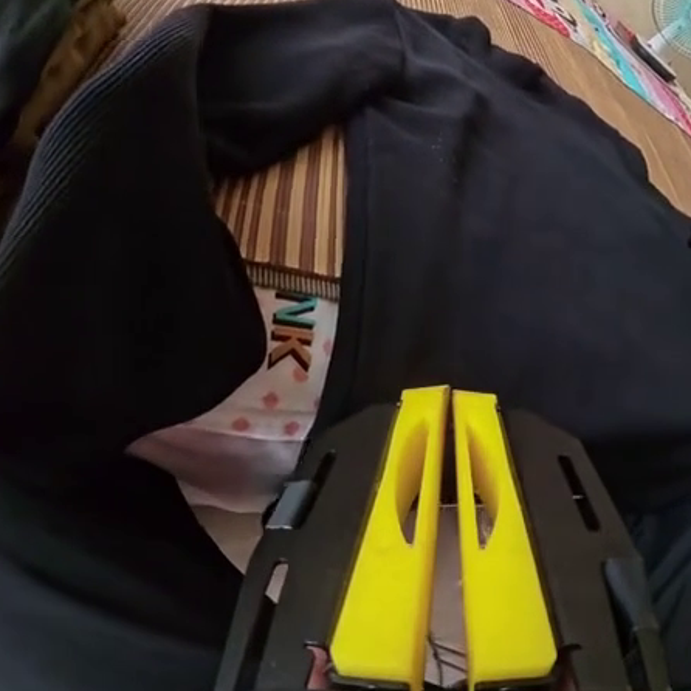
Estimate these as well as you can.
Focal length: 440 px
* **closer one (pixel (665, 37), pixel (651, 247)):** pixel (651, 247)
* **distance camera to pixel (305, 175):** 289 mm
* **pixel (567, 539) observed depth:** 69 mm
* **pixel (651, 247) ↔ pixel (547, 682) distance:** 485 mm
